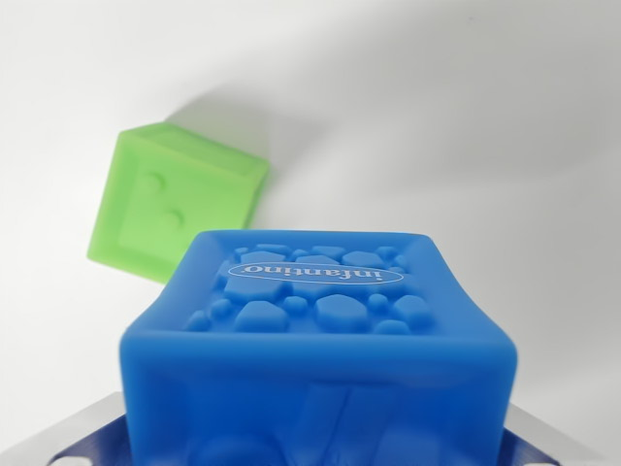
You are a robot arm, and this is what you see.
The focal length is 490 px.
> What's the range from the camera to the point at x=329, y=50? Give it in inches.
Approximately 8.7 inches
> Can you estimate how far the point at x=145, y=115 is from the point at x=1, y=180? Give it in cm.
Approximately 7.9 centimetres
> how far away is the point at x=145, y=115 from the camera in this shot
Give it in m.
Approximately 0.231 metres
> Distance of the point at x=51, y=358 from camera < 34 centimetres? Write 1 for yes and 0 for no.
1
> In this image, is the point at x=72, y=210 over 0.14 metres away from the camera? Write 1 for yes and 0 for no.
1
